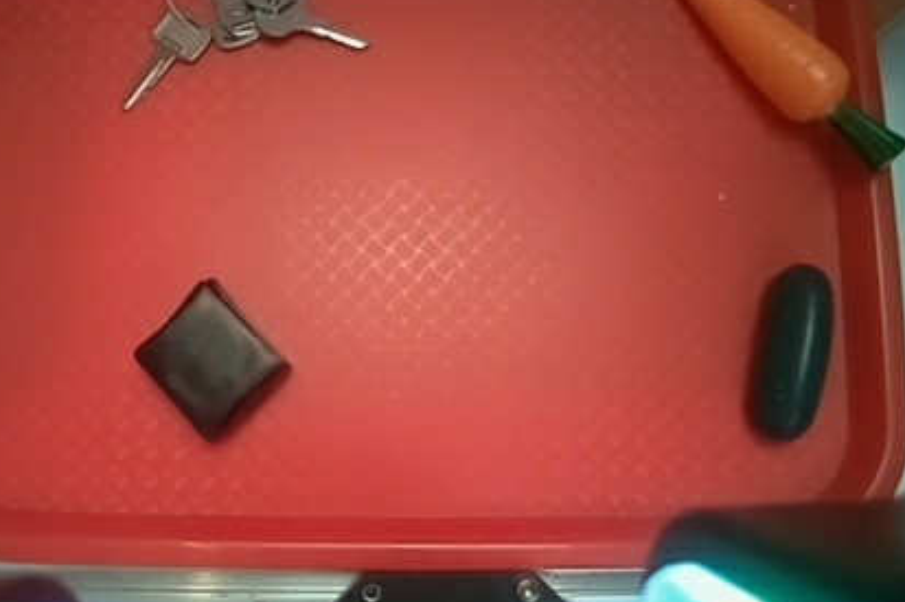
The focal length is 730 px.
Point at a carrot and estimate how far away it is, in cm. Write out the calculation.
Position in the image: (783, 60)
Opposite edges: (755, 84), (808, 32)
Apparent size = sqrt((808 - 755)**2 + (84 - 32)**2) = 74 px
Actual size ~ 3.1 cm
Distance from the camera = focal length * actual size / apparent size = 730 * 3.1 / 74 = 30.6 cm
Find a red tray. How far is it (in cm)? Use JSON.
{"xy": [505, 224], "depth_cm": 30.5}
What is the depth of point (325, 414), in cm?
29.9
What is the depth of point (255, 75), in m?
0.310
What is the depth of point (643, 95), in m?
0.311
